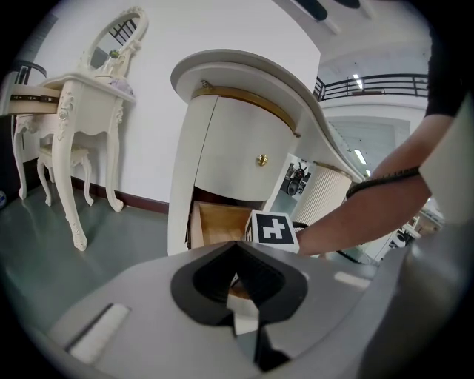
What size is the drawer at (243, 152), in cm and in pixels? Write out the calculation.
True size ≈ 21.7 cm
Endpoints: (229, 197), (259, 107)
Size in the image = √((259 - 229)² + (197 - 107)²) = 95 px
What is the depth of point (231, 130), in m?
0.224
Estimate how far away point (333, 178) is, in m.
0.542
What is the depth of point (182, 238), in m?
0.346
